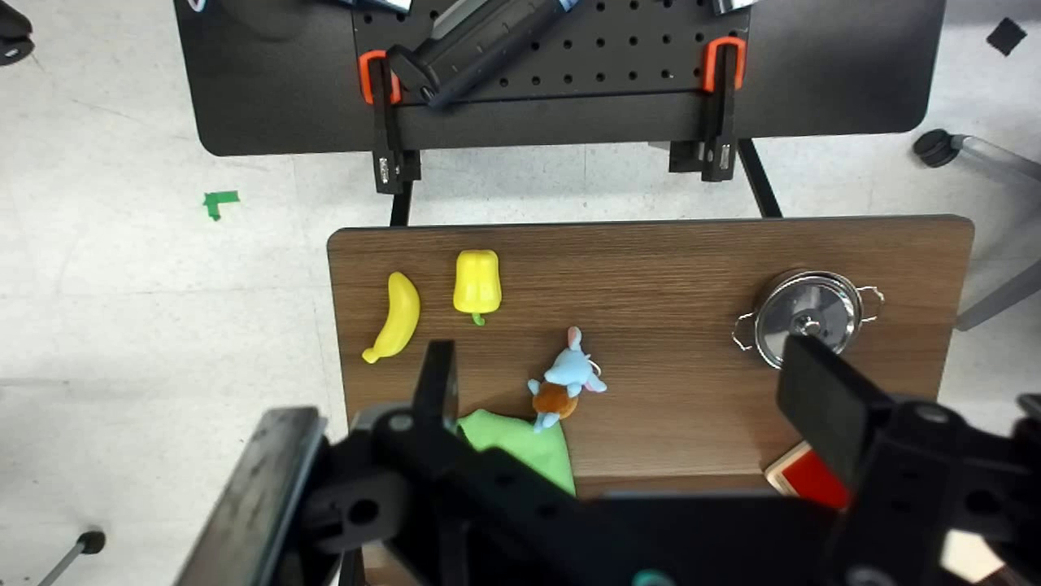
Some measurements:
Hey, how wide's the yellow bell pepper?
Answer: roughly 42 mm
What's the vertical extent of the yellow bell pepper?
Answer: roughly 45 mm
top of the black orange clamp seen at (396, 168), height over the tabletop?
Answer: roughly 78 mm
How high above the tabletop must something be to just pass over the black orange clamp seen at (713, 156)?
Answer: roughly 79 mm
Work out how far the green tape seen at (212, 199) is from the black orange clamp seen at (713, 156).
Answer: roughly 1129 mm
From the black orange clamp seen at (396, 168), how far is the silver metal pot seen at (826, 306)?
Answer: roughly 404 mm
